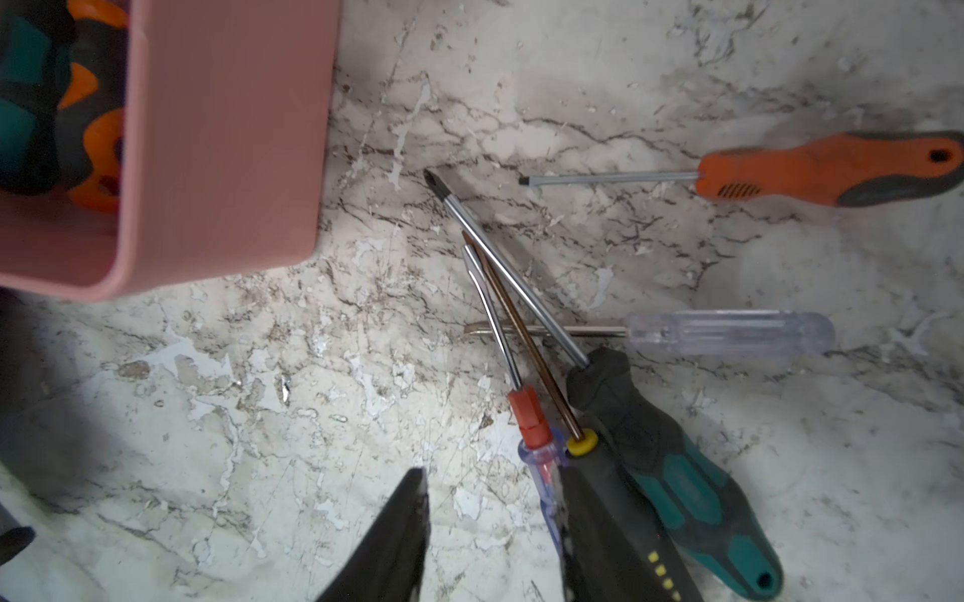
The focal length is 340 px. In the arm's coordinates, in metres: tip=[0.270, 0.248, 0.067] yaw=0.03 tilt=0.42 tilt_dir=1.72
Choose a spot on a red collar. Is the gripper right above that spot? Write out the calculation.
Red collar: at (538, 437)
Spot straight below the gripper: (492, 412)
Offset right in the image ≈ 0.020 m
Offset up in the image ≈ -0.005 m
Image right, in the arm's axes = (cos(yaw), sin(yaw)) = (cos(0.03), sin(0.03)) = (1.000, 0.030)
Image up, in the arm's axes = (-sin(yaw), cos(yaw)) = (-0.030, 1.000)
Move = offset right × image right + offset up × image up = 0.020 × (1.000, 0.030) + (-0.005) × (-0.030, 1.000) = (0.020, -0.004) m
Target = tip + move = (0.270, 0.248) + (0.020, -0.004) = (0.290, 0.244) m
Distance to move = √(0.020² + (-0.004)²) = 0.02040 m
Lined up (within 0.02 m)? 0.02040 ≥ 0.02, so no
